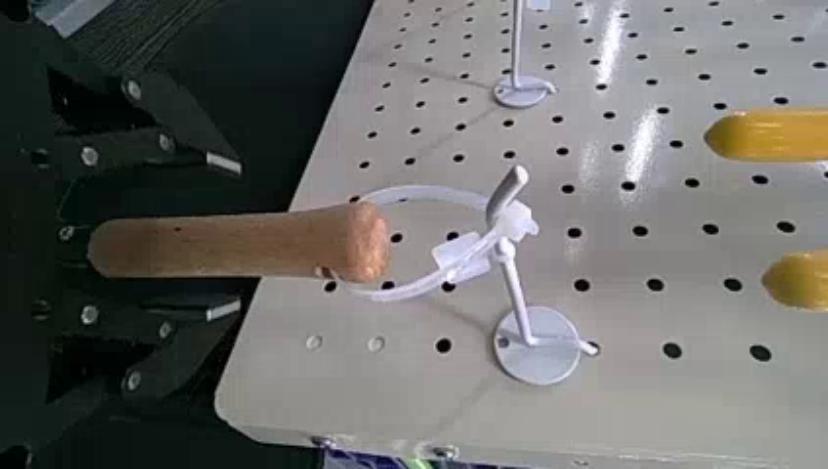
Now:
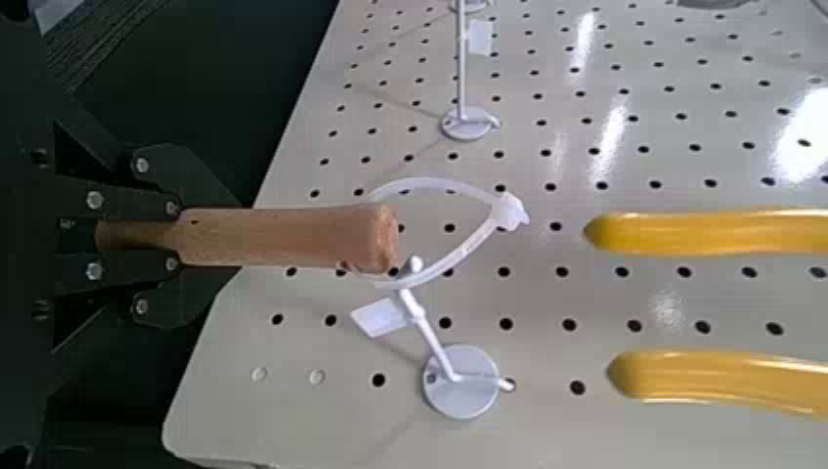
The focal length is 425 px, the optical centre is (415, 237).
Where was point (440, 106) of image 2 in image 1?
[489, 78]
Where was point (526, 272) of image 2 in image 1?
[599, 233]
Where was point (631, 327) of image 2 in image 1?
[729, 286]
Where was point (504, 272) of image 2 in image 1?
[575, 233]
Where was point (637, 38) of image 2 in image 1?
[699, 0]
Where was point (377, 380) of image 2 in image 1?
[442, 345]
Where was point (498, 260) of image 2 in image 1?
[569, 221]
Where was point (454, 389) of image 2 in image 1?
[530, 354]
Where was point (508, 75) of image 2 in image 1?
[561, 44]
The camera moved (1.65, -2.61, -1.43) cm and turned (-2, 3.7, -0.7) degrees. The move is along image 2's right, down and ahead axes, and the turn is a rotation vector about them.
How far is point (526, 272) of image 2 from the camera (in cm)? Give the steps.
Match in image 1: (599, 233)
Lens distortion: small
With the camera's turn undone = (599, 233) rotated by (2, -3.7, 0.7) degrees = (568, 220)
Shift in y = 220 - 272 = -52 px
Pixels from centre = 220 - 237 = -17 px
Depth = (focal length * move down - pixels from centre * move ahead) / shift = (425 * (-2.61) - (-17) * (-1.43)) / (-52) = (-1109.25 - 24.31) / (-52) = -1133.56 / (-52) = 21.8 cm
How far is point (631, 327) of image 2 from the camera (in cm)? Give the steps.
Match in image 1: (729, 286)
Lens distortion: small
With the camera's turn undone = (729, 286) rotated by (2, -3.7, 0.7) degrees = (687, 273)
Shift in x = 687 - 631 = 56 px
Pixels from centre = 687 - 415 = 272 px
Depth = (focal length * move right - pixels from centre * move ahead) / shift = (425 * 1.65 - 272 * (-1.43)) / 56 = (701.25 - (-388.96)) / 56 = 1090.21 / 56 = 19.5 cm
